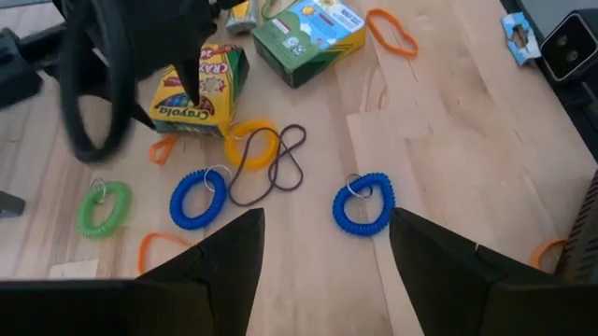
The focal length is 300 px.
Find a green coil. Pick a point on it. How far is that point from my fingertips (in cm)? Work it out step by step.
Where the fingertips would meet: pixel (329, 223), depth: about 11.0 cm
Green coil: pixel (92, 231), depth: about 26.2 cm
Ahead = object depth - fingertip depth = 26.2 - 11.0 = 15.2 cm
Right of the fingertips: about -19.3 cm
Down from the fingertips: about 3.5 cm
Total distance = sqrt(ahead^2 + right^2 + down^2) = sqrt(15.2^2 + (-19.3)^2 + 3.5^2) = 24.8 cm
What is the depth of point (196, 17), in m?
0.159
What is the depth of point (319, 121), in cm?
29.0
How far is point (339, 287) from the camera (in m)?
0.228
